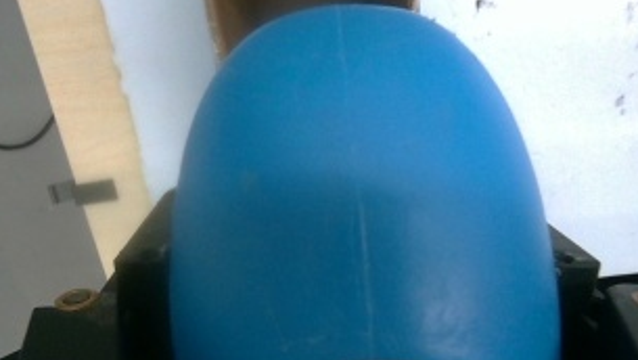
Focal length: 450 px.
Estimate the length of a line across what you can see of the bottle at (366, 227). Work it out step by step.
Real span ~ 6.1 cm
Edges: (172, 227), (544, 227)
Span in the image = 544 - 172 = 372 px
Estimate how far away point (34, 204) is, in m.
1.15
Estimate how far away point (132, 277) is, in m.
0.08
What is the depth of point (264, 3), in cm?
35.4
